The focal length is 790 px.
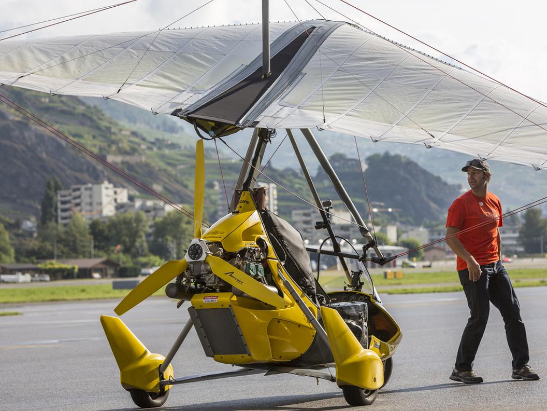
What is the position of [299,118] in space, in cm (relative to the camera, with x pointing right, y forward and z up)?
(25, 754, 83)

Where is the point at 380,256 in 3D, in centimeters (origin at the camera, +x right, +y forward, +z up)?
(118, 866, -56)

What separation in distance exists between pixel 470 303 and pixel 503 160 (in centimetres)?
218

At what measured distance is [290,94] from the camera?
8000mm

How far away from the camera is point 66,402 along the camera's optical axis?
822 centimetres

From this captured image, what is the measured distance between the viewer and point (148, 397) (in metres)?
7.91

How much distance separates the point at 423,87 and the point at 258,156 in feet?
6.18

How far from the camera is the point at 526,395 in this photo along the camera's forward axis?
24.8 feet

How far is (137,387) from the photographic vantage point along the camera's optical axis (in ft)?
25.7

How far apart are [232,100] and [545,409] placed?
4.13 m

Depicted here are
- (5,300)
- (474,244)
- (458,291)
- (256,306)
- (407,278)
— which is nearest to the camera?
(256,306)

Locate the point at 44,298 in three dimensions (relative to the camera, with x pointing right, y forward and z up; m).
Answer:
(-14.29, 49.06, -5.77)

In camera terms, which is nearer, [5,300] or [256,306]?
[256,306]

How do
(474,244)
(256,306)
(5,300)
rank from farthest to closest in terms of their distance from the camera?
1. (5,300)
2. (474,244)
3. (256,306)

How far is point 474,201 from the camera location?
9.03m

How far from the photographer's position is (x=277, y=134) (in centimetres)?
907

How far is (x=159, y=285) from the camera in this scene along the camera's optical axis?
7478mm

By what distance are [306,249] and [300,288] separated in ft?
2.39

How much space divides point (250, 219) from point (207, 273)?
2.21 ft

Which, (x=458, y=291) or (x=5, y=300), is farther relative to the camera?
(x=5, y=300)

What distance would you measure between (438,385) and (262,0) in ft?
15.1

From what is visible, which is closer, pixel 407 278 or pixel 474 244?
pixel 474 244

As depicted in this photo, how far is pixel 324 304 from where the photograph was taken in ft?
26.9
